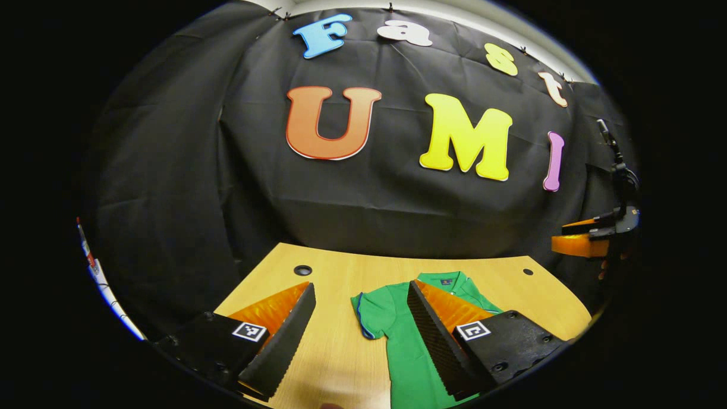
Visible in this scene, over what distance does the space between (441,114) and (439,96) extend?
0.081m

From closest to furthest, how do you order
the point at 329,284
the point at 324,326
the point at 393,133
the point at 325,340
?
the point at 325,340
the point at 324,326
the point at 329,284
the point at 393,133

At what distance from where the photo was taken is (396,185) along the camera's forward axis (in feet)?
1.890

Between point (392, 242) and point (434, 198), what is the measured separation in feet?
0.701

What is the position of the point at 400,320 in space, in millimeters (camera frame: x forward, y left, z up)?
(337, -82, -286)

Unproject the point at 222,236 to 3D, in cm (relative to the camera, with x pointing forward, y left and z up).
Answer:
(54.6, 51.9, -13.0)

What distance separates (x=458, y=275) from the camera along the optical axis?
0.500 metres

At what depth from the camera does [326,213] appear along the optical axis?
1.964 ft

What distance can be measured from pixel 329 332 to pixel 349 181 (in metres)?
0.468

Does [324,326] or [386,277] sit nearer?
[324,326]

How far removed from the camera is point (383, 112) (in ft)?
1.750

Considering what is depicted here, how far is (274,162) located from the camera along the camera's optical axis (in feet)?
1.847

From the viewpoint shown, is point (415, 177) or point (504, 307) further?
point (415, 177)

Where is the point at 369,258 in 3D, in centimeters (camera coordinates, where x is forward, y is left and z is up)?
(60.3, -2.0, -20.4)

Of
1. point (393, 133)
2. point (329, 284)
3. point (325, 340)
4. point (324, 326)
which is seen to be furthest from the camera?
point (393, 133)

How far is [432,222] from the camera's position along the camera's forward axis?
0.591 m

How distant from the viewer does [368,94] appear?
1.708ft

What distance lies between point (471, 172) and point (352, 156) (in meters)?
0.394

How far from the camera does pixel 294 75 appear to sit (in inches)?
19.93

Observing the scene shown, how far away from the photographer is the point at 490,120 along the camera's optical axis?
49.8 centimetres

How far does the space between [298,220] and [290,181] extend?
6.01 inches

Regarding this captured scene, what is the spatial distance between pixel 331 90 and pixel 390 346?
79.6cm
